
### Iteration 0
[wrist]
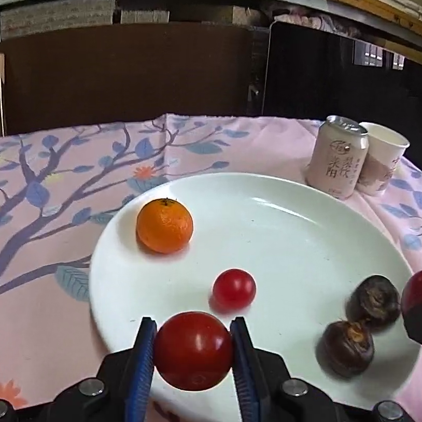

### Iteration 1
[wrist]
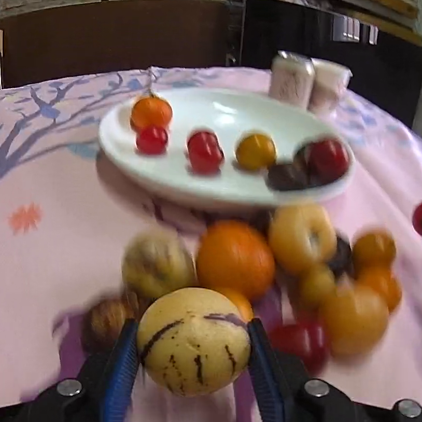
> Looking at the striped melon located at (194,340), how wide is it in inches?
~1.4 inches.
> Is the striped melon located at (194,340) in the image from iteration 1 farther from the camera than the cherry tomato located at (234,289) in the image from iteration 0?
No.
